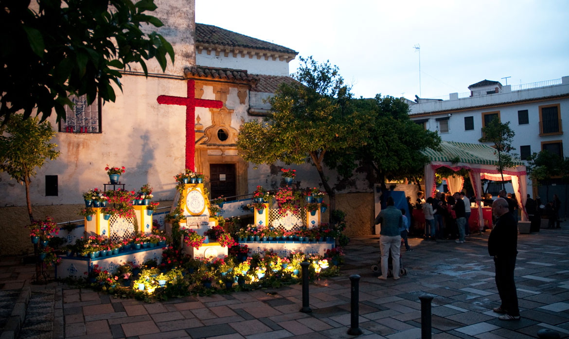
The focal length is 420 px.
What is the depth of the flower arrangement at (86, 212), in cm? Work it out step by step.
Opposite edges: (79, 212), (95, 212)
Physical span ≈ 35.9 cm
Span in the image = 95 − 79 = 16 px
Distance = focal length × physical span / span in the image = 420 × 35.9 / 16 = 942.4 cm
